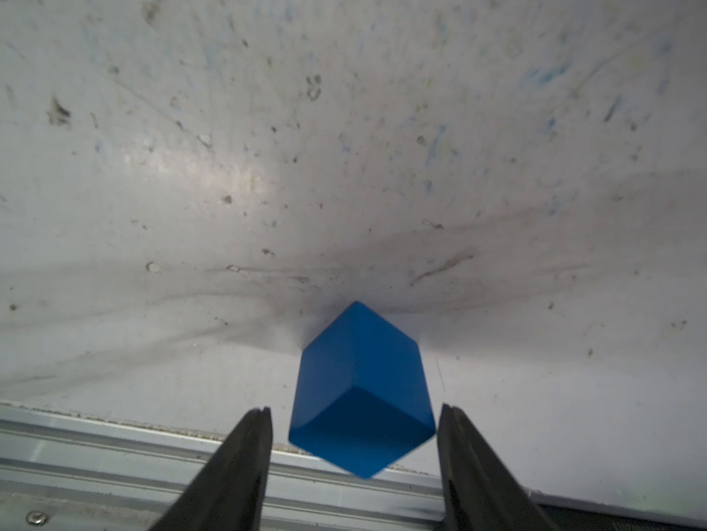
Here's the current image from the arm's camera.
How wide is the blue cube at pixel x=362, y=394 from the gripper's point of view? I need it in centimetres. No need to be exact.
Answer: ~5 cm
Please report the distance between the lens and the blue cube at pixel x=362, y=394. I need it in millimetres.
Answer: ~82 mm
